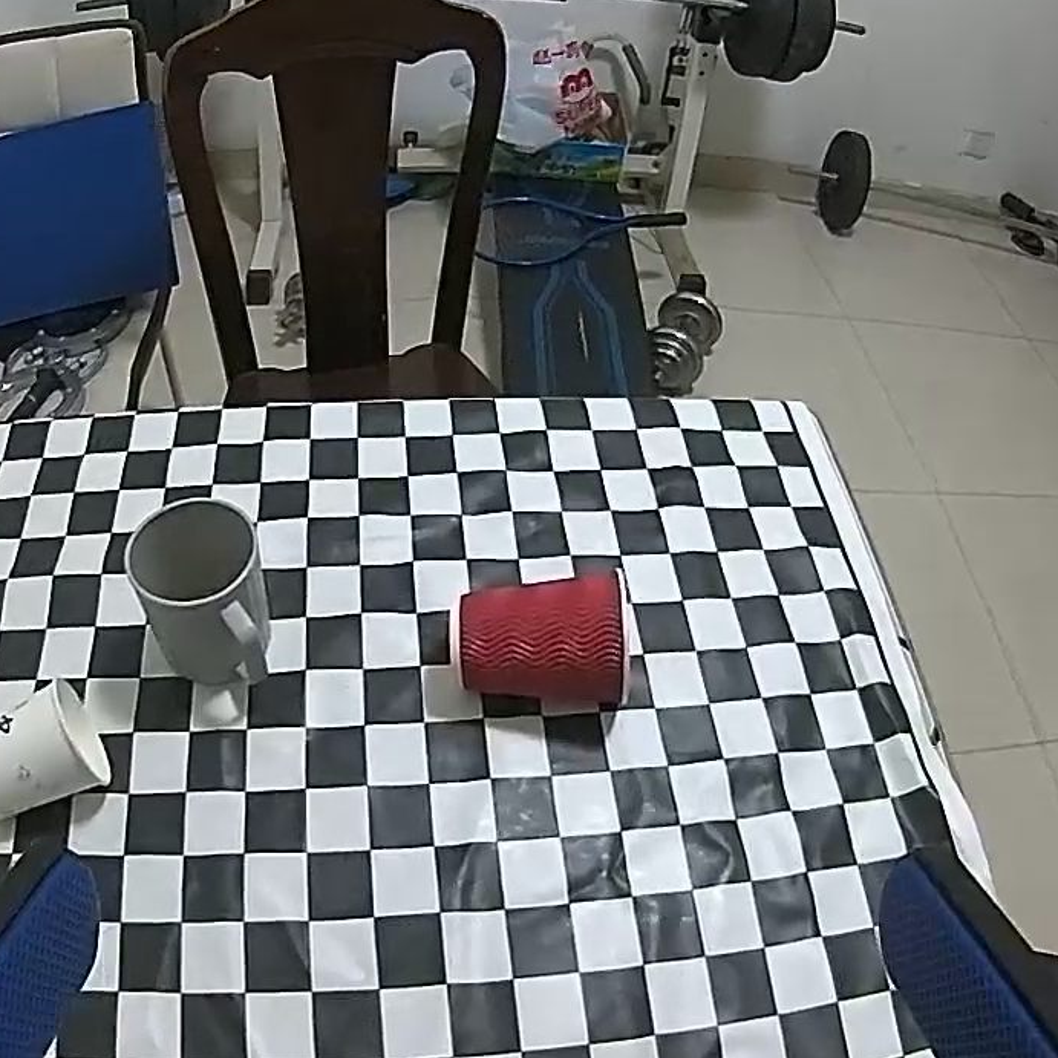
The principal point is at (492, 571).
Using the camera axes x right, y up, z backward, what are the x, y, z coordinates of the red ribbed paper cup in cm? 3.5, -3.4, -56.7
